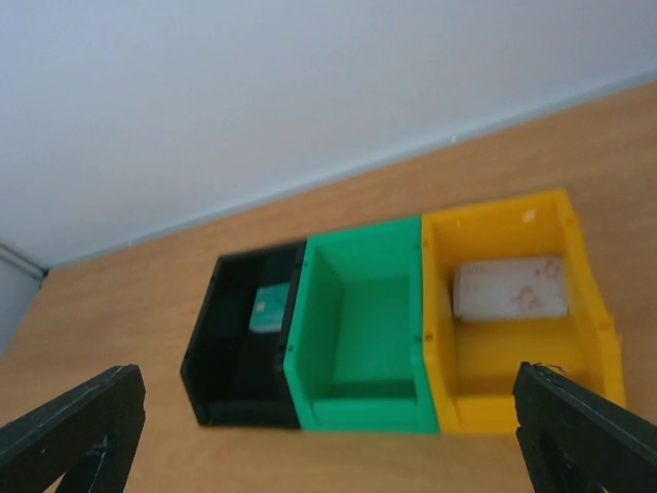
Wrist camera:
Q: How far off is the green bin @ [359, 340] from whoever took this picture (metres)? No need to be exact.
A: about 0.41m
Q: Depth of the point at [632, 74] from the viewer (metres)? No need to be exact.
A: about 0.47m
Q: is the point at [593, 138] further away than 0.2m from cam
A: yes
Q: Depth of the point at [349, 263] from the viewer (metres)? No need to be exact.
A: about 0.43m
